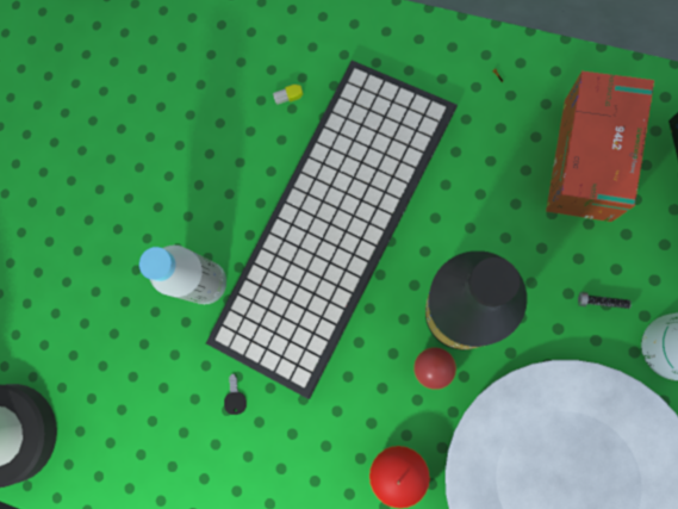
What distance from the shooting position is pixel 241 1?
0.808 m

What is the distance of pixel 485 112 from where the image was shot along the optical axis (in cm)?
75.5

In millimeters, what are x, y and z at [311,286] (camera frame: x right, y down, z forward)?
(-30, 35, 729)

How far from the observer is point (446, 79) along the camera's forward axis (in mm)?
766

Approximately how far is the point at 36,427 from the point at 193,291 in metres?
0.244

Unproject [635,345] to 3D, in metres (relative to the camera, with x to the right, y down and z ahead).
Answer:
(0.302, 0.093, 0.701)

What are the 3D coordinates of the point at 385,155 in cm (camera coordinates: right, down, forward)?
(5.1, -10.8, 74.6)

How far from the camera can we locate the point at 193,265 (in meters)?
0.649

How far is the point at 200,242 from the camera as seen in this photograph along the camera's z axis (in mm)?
768

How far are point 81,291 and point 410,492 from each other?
43.1 centimetres

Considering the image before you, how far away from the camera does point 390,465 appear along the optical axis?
0.658m

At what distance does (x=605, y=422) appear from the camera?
2.258 ft

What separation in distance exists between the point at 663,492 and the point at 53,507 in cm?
64.2

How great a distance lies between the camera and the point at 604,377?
2.232 ft

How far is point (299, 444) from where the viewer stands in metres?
0.721
